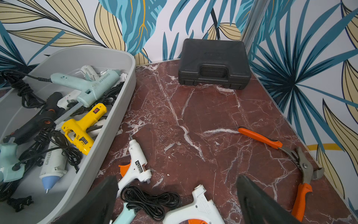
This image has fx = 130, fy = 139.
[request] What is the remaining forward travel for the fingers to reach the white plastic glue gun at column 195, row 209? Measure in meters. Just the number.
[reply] 0.086
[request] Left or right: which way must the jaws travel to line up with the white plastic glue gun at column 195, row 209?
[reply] right
